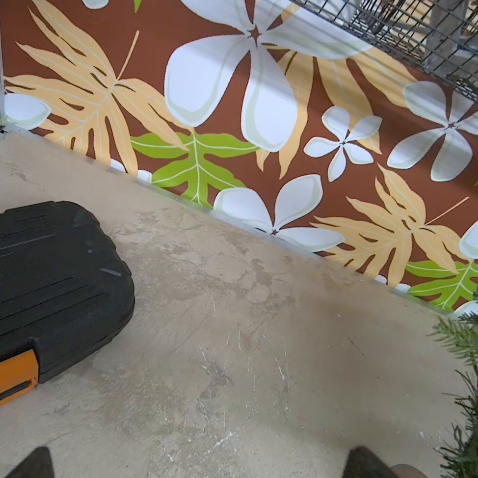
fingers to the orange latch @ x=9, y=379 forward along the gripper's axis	0.12 metres
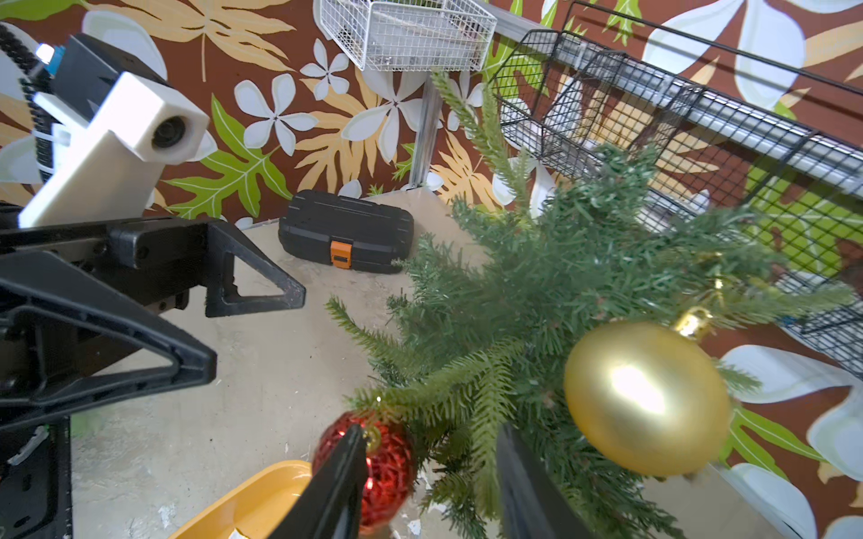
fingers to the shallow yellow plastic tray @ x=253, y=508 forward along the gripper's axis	0.12 metres
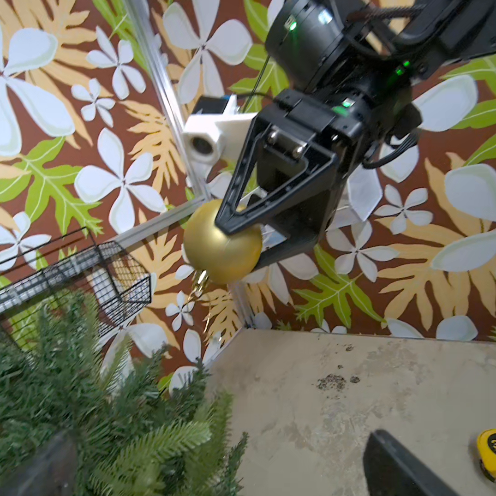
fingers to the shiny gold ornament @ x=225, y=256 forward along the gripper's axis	0.12 metres
